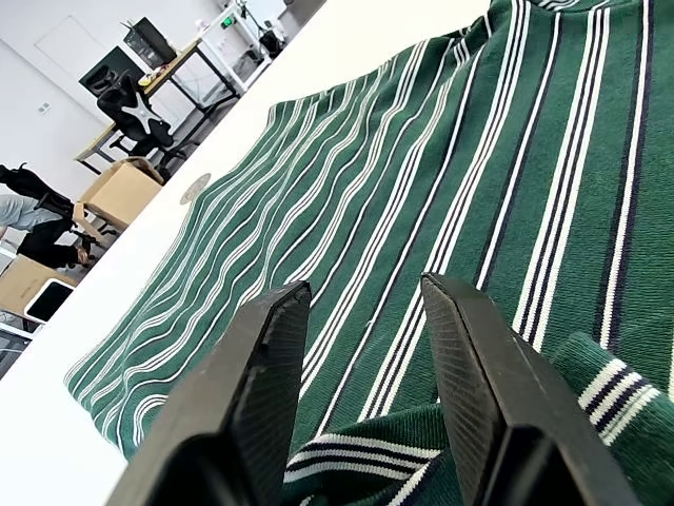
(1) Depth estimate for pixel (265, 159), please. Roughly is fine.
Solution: I'd estimate 38 cm.
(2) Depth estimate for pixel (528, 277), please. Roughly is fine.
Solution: I'd estimate 12 cm.
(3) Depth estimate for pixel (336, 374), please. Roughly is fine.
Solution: I'd estimate 14 cm.
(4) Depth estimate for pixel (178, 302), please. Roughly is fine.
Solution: I'd estimate 28 cm.
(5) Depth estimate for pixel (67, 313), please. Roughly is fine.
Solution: I'd estimate 42 cm.
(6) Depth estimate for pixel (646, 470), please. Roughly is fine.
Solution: I'd estimate 6 cm.
